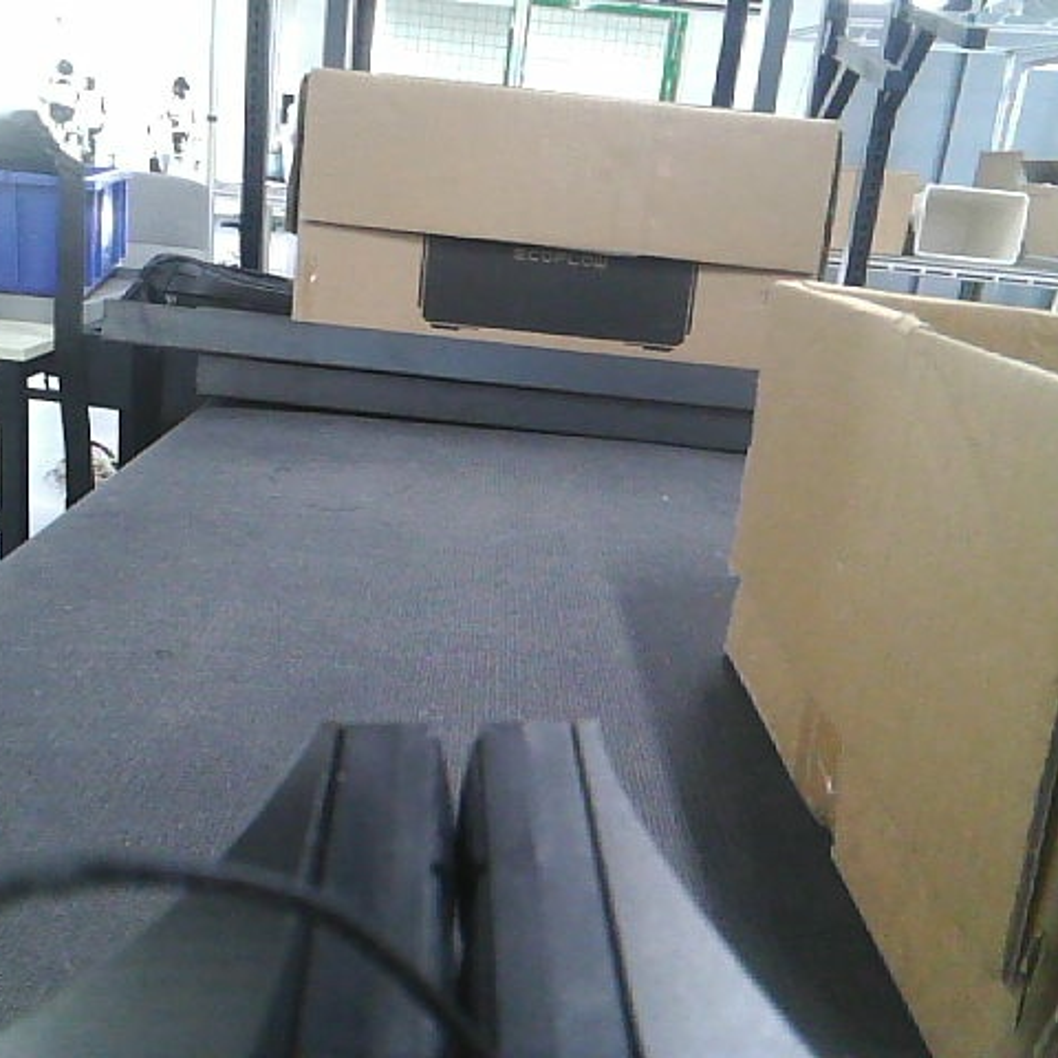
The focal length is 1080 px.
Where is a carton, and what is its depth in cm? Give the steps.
Position in the image: (468, 210)
Edges: (298, 194), (825, 247)
Span in pixels = √((825 - 298)² + (247 - 194)²) = 530 px
Real span ≈ 49.8 cm
Depth = focal length · real span / span in pixels = 1080 · 49.8 / 530 = 101.5 cm
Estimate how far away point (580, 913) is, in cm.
7.7
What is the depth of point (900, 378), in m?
0.365
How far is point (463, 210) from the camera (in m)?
1.006
